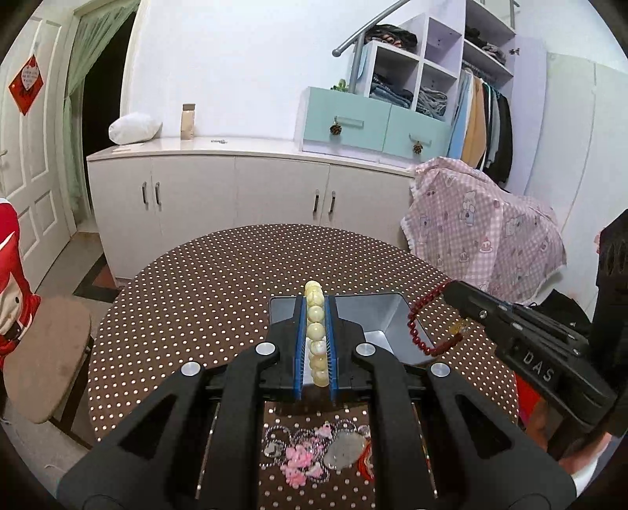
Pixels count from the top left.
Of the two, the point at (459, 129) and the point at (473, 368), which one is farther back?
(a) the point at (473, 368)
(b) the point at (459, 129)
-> (b)
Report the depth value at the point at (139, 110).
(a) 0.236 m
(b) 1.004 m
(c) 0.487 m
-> (b)
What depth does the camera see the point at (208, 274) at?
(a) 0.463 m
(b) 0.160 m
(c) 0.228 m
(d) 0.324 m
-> (d)
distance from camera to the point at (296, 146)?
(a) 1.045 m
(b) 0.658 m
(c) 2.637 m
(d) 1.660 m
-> (a)
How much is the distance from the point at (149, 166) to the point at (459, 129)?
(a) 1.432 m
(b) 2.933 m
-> (a)
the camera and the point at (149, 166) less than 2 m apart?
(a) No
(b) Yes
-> (b)
